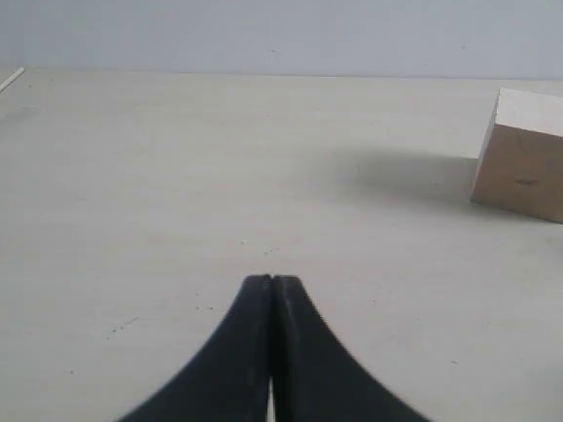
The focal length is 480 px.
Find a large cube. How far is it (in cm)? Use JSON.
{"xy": [530, 155], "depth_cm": 39.3}
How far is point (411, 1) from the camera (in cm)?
60.0
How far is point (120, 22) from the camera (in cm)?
62.4
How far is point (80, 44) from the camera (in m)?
0.643
